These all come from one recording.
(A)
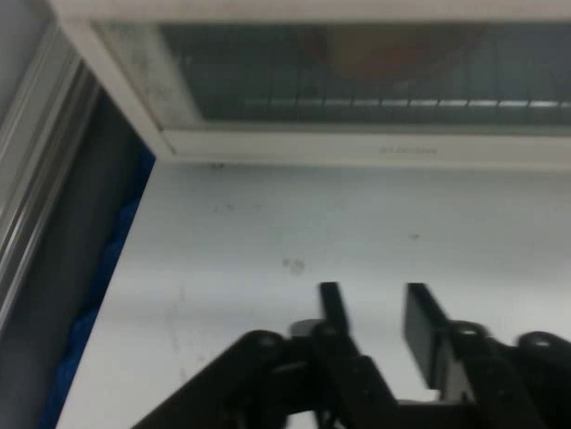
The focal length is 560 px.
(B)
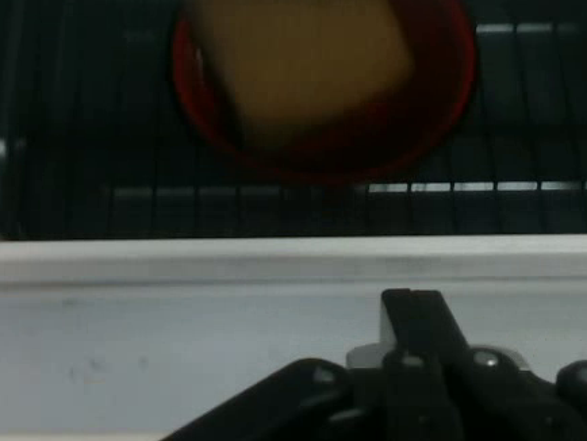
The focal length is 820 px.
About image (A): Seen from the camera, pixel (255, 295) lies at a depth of 0.458 m.
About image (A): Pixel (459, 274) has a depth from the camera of 0.445 m.
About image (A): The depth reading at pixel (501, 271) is 0.443 m.
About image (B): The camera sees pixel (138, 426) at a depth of 0.431 m.
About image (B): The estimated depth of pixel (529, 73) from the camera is 0.499 m.
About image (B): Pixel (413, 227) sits 0.465 m from the camera.
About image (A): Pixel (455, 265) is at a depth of 0.448 m.
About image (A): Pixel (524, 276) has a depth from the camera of 0.440 m.
